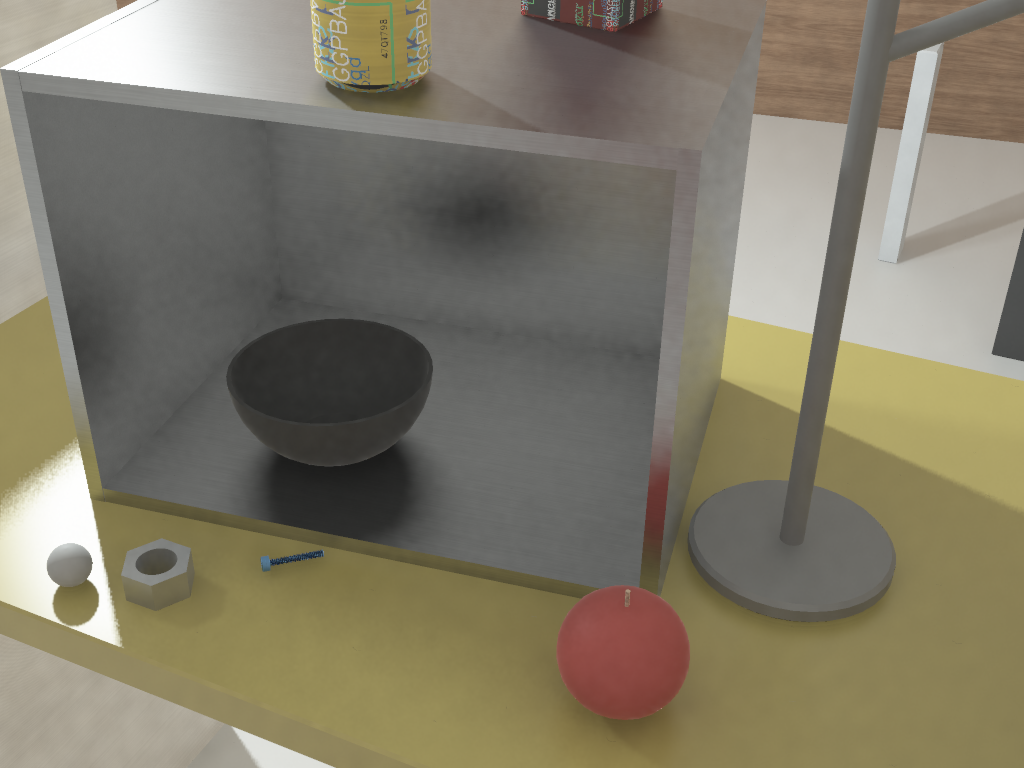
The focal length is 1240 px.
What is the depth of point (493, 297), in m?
1.002
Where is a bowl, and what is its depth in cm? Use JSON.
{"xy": [330, 389], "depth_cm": 91.6}
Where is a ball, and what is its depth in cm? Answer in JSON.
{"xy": [69, 564], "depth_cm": 75.1}
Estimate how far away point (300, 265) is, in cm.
103.9
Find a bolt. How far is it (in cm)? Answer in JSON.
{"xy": [288, 559], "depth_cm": 78.2}
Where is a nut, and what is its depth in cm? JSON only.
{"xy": [158, 574], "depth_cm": 74.6}
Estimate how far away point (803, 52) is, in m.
3.688
